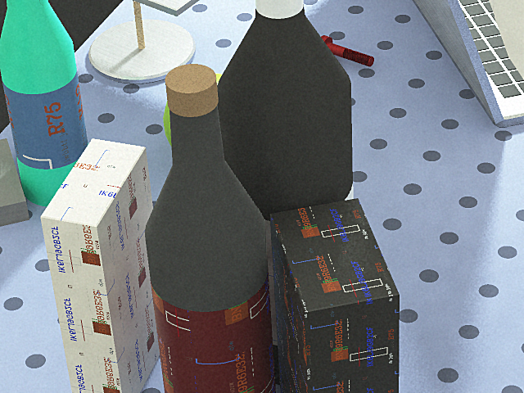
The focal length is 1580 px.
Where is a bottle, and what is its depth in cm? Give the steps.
Position in the image: (207, 256)
Edges: (145, 234), (265, 226)
Size in the image = √((265 − 145)² + (234 − 226)²) = 120 px
Real size ≈ 7.5 cm
Distance from the camera = focal length × real size ÷ size in the image = 1580 × 7.5 ÷ 120 = 98.8 cm
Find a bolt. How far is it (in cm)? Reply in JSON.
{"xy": [348, 52], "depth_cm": 144.7}
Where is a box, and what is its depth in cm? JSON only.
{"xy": [103, 268], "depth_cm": 103.3}
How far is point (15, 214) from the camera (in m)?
1.296
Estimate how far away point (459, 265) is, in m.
1.233
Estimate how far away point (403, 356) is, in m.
1.159
